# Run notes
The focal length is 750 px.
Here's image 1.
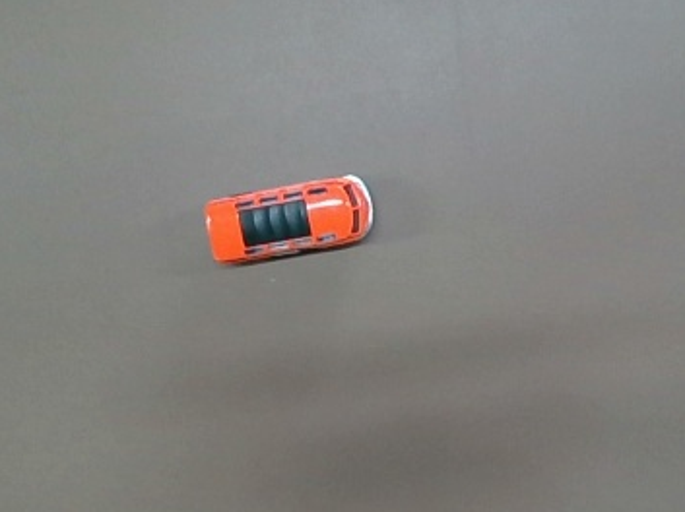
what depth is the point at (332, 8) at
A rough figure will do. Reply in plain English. Approximately 589 mm.
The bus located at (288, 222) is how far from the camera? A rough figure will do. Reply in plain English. That's 562 mm.
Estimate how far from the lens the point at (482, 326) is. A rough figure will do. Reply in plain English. About 604 mm.
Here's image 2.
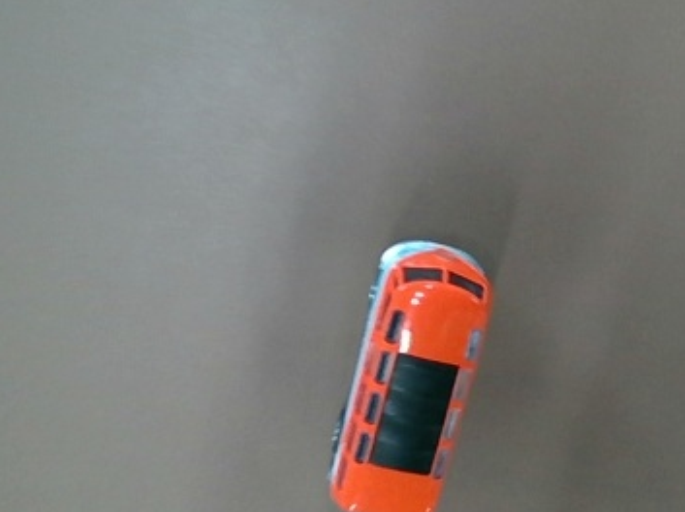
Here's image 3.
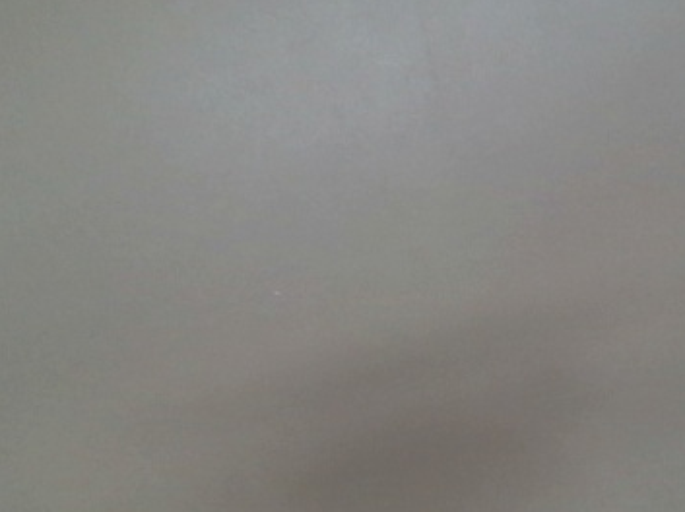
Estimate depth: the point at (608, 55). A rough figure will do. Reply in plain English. It's about 601 mm away.
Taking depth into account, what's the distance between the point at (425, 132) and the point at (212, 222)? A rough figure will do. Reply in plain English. About 192 mm.
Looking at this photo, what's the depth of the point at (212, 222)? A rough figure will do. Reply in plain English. Its depth is about 638 mm.
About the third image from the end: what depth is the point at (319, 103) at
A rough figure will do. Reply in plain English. It's about 598 mm away.
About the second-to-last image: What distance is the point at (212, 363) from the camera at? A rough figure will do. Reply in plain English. Roughly 365 mm from the viewpoint.
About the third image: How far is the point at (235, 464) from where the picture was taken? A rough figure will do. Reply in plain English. The depth is 658 mm.
